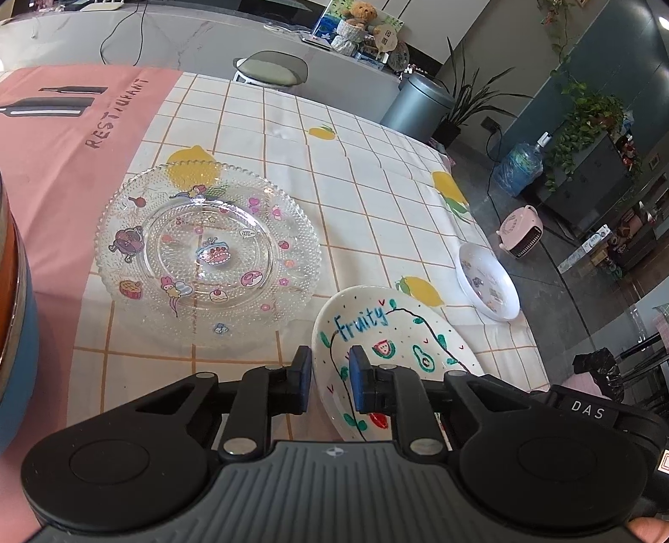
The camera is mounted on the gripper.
Range to the surface at (162, 427)? (in cm) Digits only. -> 6.0
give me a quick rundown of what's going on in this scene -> a black gripper is reaching over a table covered with a grid-patterned cloth that has lemons on it. there's a clear decorated plate, a white plate with colourful fruit drawings and a smaller white dish on the table. behind it you can see a pale counter with a teddy bear, some plants and a big water bottle on the floor.
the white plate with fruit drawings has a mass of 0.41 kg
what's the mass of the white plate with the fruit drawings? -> 0.41 kg
How much distance separates the camera from the worktop @ (375, 173)? (in cm) Digits only. -> 35.1
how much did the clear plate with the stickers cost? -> can't tell from the photo
